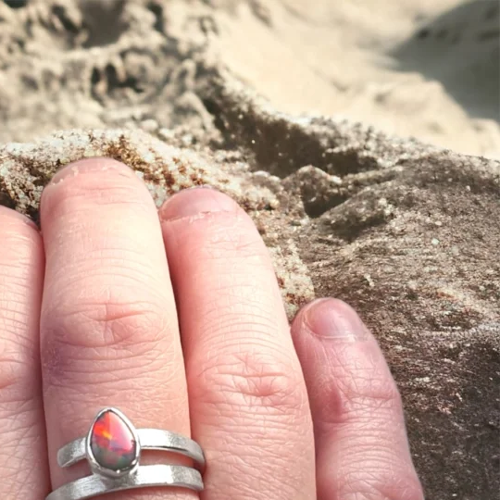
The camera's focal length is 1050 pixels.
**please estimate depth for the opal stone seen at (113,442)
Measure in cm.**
approx. 14.2 cm

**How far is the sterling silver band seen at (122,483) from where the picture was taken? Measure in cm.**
approx. 14.4 cm

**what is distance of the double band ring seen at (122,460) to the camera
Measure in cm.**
approx. 14.2 cm

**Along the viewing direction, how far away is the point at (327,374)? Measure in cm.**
approx. 16.4 cm

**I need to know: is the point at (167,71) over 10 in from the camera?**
no

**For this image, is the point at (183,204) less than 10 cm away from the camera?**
no

